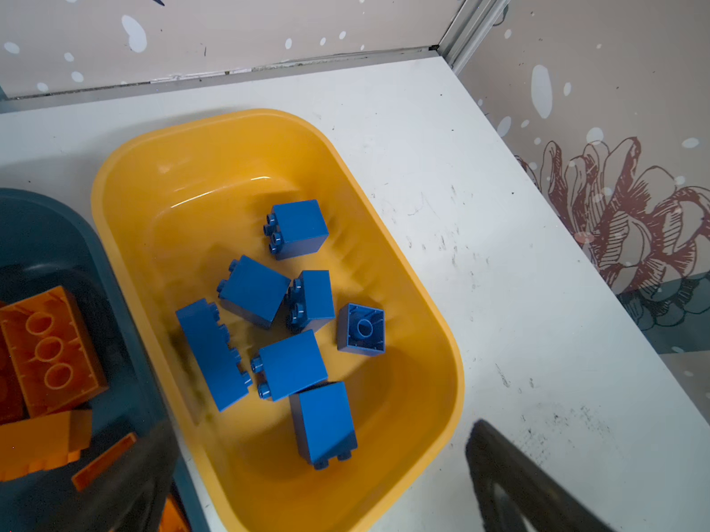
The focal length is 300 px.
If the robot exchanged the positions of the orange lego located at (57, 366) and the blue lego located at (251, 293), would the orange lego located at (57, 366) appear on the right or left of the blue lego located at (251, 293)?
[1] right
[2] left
1
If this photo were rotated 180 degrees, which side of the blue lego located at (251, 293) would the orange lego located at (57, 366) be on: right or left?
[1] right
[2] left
1
